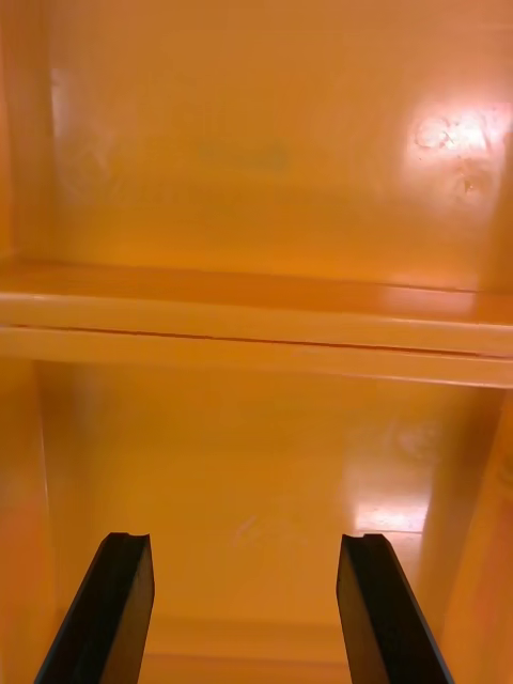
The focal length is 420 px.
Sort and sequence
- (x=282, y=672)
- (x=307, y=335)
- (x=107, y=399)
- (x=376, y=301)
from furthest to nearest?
(x=282, y=672) > (x=107, y=399) > (x=376, y=301) > (x=307, y=335)

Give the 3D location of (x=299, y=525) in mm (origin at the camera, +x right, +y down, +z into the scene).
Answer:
(37, 131, 300)

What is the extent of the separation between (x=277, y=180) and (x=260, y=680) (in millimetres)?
373

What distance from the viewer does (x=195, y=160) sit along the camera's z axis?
9.02 inches

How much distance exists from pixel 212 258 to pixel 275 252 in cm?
3.7

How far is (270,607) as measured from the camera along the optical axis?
32.2 cm

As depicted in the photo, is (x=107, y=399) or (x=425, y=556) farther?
(x=425, y=556)

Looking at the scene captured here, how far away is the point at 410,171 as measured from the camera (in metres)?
0.23

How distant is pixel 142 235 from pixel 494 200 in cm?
20.1

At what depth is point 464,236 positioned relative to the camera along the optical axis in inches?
9.56

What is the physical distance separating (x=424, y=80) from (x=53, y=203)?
210mm

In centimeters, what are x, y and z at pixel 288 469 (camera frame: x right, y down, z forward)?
(2.8, 8.7, 28.6)

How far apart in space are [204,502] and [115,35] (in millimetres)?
282

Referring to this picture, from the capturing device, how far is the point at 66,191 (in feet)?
0.77

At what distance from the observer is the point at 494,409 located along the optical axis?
0.28 m

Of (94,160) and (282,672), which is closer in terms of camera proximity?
(94,160)

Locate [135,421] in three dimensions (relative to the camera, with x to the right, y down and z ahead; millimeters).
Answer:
(-73, 52, 274)

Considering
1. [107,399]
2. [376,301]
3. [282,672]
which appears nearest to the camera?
[376,301]

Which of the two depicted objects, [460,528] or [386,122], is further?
[460,528]

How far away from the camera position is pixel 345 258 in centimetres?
24.6

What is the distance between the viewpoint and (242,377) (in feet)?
0.88

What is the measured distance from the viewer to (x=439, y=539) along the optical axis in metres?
0.31

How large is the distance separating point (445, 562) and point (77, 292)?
318mm
